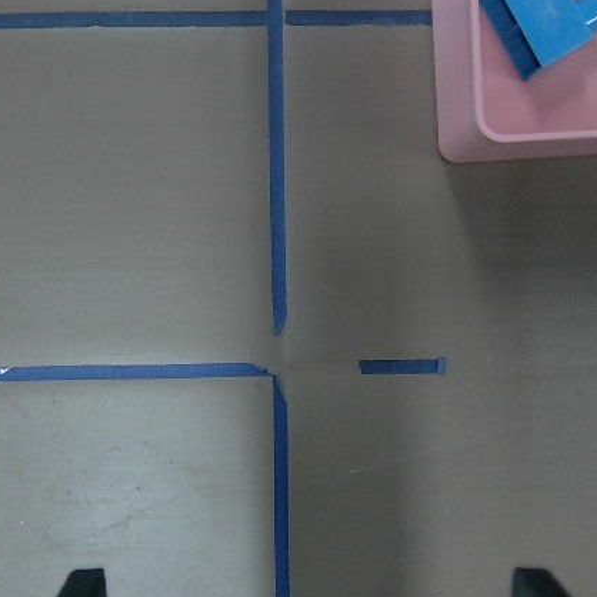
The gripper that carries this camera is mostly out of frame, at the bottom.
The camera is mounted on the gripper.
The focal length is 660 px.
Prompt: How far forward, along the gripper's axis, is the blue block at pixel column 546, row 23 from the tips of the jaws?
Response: 0.288 meters.

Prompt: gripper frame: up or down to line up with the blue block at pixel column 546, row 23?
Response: Up.

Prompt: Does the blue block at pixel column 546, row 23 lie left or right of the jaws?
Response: Right.

